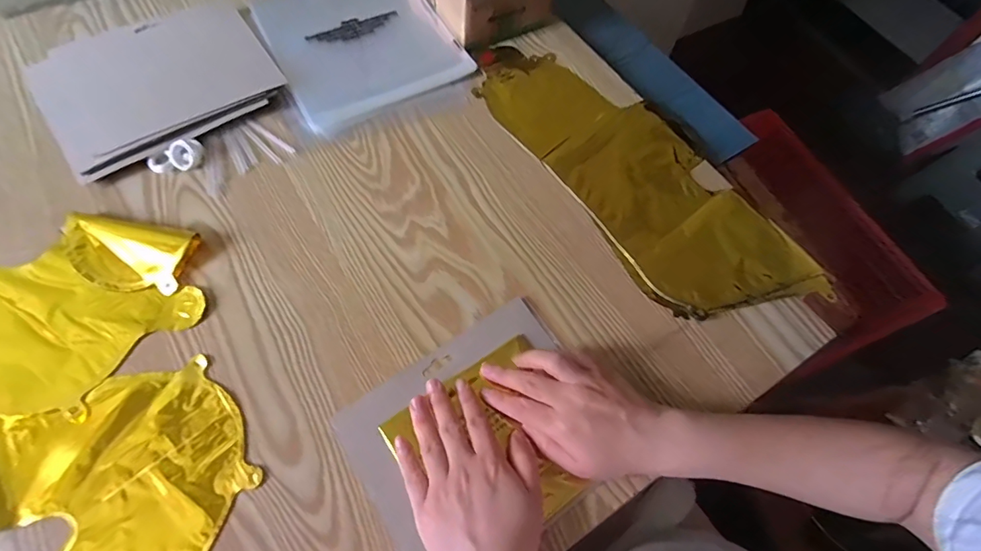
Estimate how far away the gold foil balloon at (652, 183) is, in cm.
50.0
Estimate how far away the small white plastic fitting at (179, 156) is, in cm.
46.9
